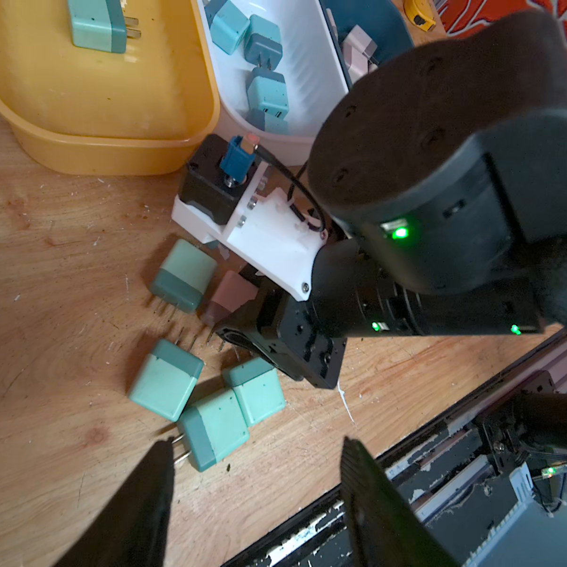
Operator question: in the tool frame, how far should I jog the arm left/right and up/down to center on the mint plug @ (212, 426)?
Left 1.2 inches, then down 4.5 inches.
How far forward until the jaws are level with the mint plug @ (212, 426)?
4.0 inches.
